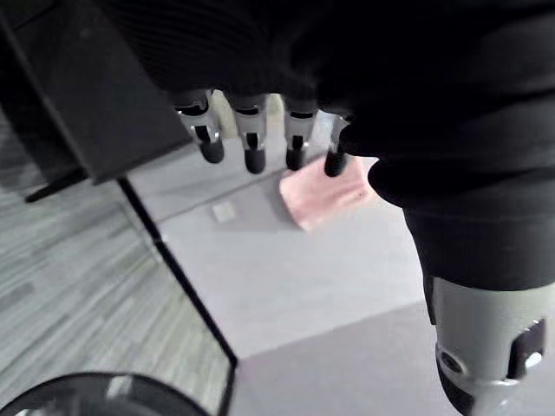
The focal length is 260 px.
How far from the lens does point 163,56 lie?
8.3 cm

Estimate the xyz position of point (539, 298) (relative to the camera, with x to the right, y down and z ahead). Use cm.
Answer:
(8.6, 2.8, 8.7)

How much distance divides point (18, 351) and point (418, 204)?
2.925 feet

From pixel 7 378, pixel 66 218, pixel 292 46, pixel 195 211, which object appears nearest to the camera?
pixel 292 46

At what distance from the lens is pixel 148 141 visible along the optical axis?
645mm

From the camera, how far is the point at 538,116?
0.050m

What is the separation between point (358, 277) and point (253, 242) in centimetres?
55.1

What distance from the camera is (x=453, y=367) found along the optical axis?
125 millimetres

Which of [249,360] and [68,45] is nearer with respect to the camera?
[68,45]

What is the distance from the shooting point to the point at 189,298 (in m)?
1.303

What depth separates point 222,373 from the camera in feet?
4.364

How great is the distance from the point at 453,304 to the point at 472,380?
0.049m

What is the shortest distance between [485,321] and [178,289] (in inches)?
52.10

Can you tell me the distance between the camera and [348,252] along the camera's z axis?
1.257 m

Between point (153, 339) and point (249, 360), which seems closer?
point (153, 339)

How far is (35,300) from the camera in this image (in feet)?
2.202

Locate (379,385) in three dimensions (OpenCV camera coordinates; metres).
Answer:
(0.379, 0.673, 1.044)

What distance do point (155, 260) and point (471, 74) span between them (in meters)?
1.293

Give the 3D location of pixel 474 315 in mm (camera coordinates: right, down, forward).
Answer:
(74, 39, 102)

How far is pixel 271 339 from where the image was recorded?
55.25 inches

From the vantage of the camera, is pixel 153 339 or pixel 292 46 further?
pixel 153 339

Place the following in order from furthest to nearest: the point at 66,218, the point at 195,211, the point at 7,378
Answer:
the point at 195,211 > the point at 66,218 > the point at 7,378

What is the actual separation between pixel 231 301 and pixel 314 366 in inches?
19.65
